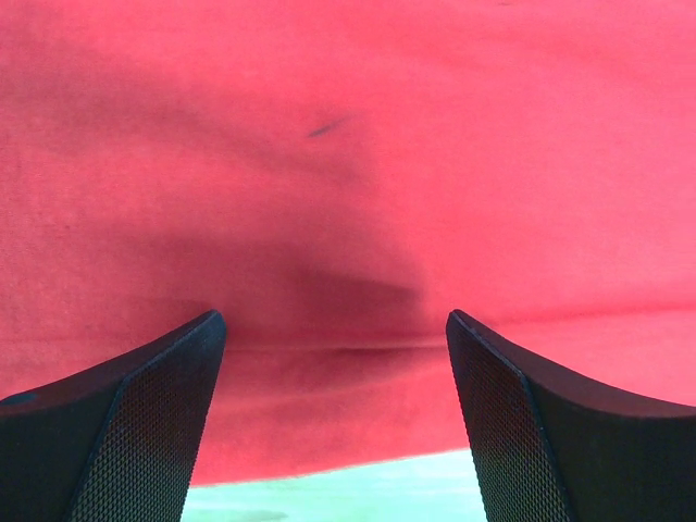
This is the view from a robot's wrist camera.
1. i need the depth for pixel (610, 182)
16.9 centimetres.
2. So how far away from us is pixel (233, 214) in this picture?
14.7 centimetres.
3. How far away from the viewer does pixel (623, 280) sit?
18.6 centimetres.
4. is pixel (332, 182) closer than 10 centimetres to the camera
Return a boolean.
False
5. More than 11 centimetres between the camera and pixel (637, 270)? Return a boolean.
True
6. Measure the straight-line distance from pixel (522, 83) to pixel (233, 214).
11.3 centimetres.
